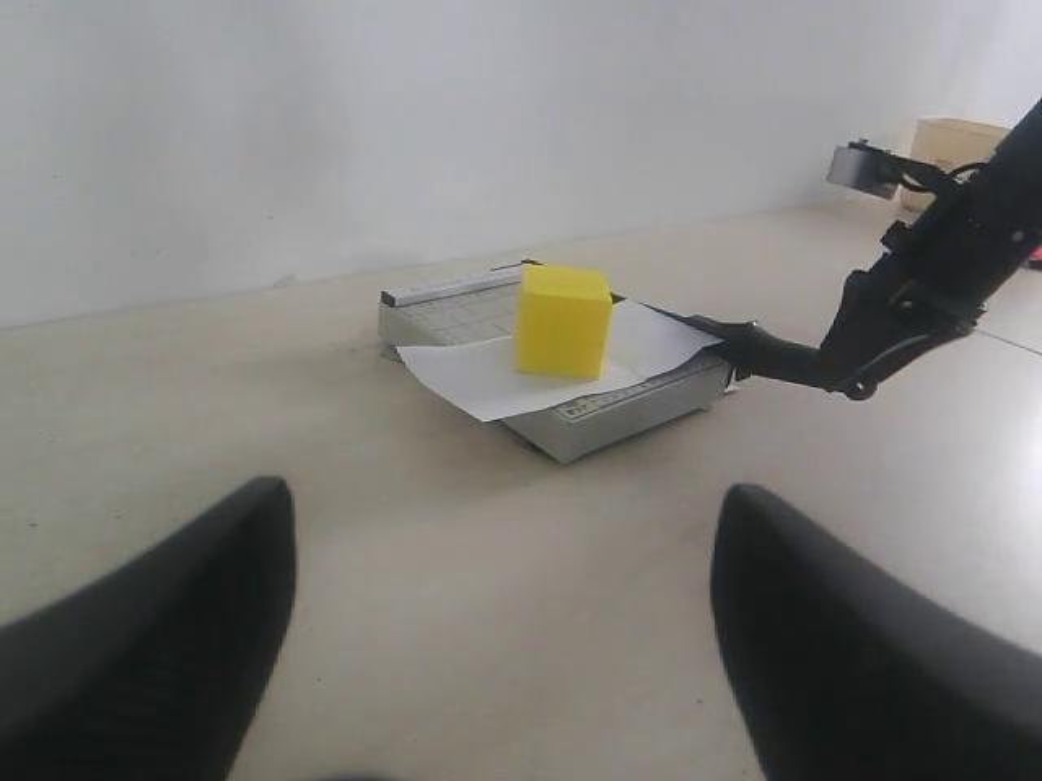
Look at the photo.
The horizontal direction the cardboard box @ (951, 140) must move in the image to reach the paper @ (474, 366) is left.
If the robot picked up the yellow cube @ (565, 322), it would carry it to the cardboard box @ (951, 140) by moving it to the right in the frame.
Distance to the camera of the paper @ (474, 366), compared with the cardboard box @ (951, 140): closer.
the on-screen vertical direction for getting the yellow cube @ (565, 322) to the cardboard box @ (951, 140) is up
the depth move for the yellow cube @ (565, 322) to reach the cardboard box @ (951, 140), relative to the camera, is farther
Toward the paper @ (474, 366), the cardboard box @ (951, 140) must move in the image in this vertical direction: down.
